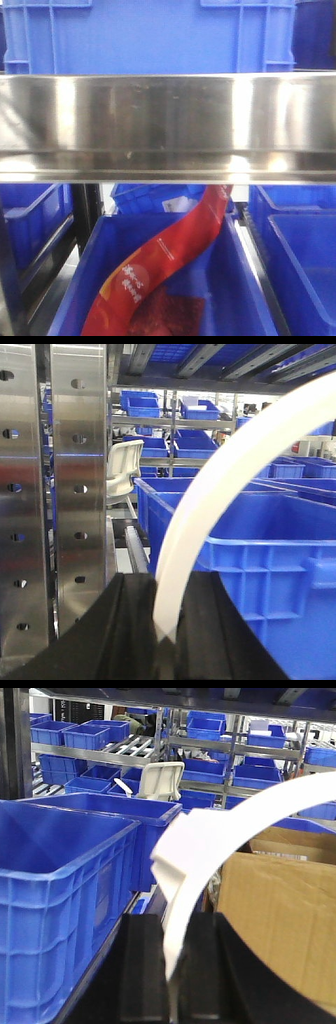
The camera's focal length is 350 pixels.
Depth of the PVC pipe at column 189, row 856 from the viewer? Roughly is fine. Roughly 4 inches.
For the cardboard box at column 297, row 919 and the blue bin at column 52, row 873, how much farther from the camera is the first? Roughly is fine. The gap is 3 inches.
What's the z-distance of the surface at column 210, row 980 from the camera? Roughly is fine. The depth is 3 inches.
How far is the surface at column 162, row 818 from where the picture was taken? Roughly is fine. The depth is 29 inches.
